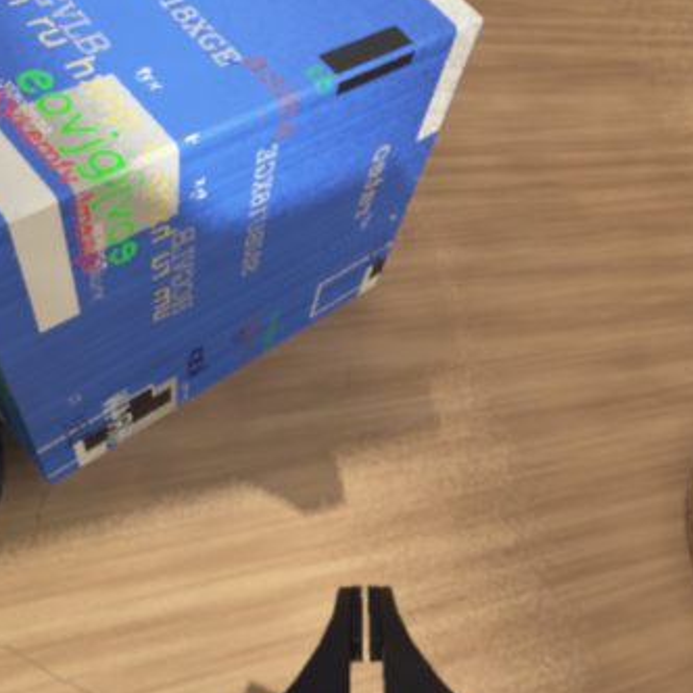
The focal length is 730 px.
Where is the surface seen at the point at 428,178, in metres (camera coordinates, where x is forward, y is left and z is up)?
(0.221, -0.025, 0.050)

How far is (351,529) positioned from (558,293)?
9.5cm

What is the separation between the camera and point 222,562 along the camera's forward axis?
150 millimetres

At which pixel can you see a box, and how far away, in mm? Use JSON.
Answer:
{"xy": [115, 90], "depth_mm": 102}

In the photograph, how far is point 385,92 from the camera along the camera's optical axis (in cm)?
12.6

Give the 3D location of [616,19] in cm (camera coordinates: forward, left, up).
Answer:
(28.7, -10.4, 12.5)

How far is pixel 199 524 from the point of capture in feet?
0.50

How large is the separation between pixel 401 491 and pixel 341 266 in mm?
54

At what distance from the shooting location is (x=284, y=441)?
167 millimetres

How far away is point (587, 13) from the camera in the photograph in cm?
28.5

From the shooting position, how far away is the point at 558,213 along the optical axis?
22.5 centimetres

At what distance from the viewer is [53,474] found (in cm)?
14.7

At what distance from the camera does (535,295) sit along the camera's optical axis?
206mm
